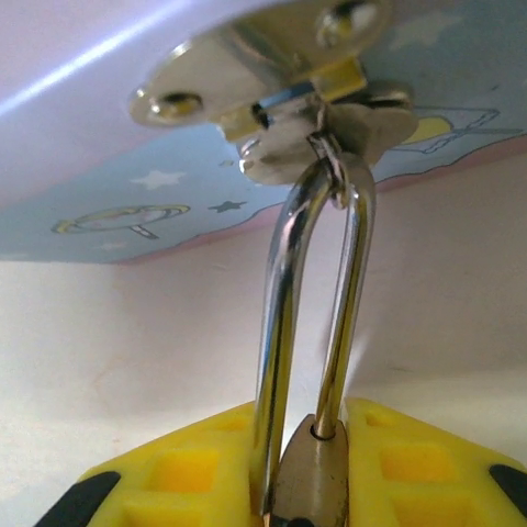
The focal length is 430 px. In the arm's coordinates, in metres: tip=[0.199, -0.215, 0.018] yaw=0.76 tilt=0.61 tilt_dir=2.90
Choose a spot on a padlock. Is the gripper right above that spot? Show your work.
Padlock: at (317, 467)
Spot straight below the gripper: (304, 423)
Gap right in the image ≈ 0.009 m
Gap up in the image ≈ -0.001 m
Image right, in the arm's axes = (cos(yaw), sin(yaw)) = (cos(0.76), sin(0.76)) = (0.725, 0.689)
Image up, in the arm's axes = (-sin(yaw), cos(yaw)) = (-0.689, 0.725)
Move = gap right × image right + gap up × image up = 0.009 × (0.725, 0.689) + (-0.001) × (-0.689, 0.725) = (0.007, 0.005) m
New position = tip + move = (0.199, -0.215) + (0.007, 0.005) = (0.206, -0.210) m
Distance to move = √(0.007² + 0.005²) = 0.009 m
Lined up (within 0.02 m)? 0.009 < 0.02, so yes
